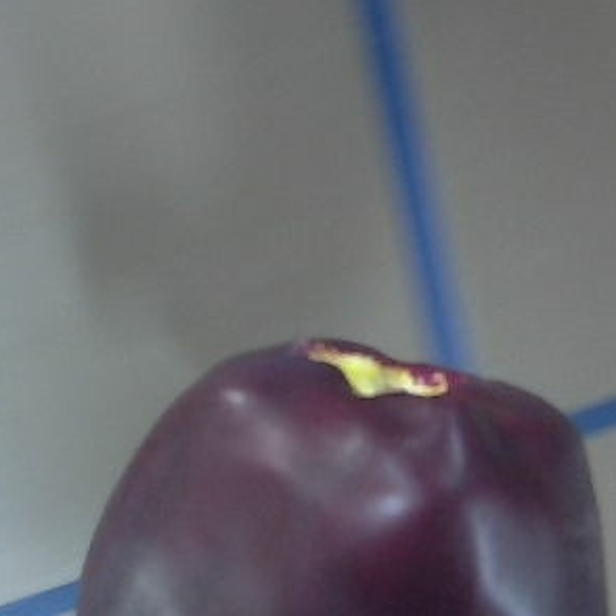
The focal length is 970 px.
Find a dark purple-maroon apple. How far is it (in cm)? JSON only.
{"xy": [346, 610], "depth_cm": 13.8}
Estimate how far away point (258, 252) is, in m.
0.287
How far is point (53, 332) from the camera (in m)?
0.283
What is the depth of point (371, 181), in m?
0.287
